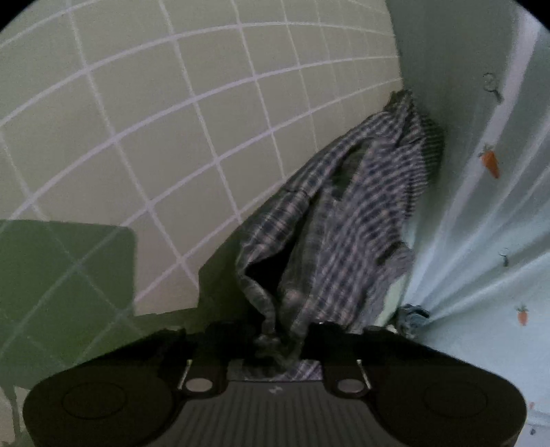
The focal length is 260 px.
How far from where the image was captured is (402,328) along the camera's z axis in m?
0.627

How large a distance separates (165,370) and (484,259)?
24.03 inches

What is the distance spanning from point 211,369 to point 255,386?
0.014 m

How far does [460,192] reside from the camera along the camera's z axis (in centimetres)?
36.2

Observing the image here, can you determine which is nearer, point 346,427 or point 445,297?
point 346,427

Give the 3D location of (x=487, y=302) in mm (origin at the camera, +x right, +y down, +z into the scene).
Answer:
(547, 157, 467)

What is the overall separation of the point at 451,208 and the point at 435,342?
554 mm

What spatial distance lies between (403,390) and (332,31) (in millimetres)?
247

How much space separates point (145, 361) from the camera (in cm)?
6.4

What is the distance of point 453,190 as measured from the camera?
0.369 meters

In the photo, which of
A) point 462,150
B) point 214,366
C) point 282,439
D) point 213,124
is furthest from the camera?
point 462,150

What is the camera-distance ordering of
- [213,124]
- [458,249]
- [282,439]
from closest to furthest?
[282,439] → [213,124] → [458,249]

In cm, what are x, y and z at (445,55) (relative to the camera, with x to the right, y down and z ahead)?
(24.2, -26.4, 22.4)

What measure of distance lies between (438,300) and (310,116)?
2.184ft

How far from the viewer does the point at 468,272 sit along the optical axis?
0.471 meters

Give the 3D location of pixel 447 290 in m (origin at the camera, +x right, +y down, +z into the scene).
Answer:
(0.463, 0.133, 0.558)

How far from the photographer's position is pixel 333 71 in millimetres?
179

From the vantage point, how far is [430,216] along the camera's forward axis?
17.65 inches

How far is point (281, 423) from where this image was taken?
46 mm

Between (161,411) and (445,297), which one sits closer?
(161,411)

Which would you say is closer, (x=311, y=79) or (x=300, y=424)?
(x=300, y=424)

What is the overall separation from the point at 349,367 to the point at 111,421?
0.215 feet

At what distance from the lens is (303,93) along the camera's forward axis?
163 millimetres
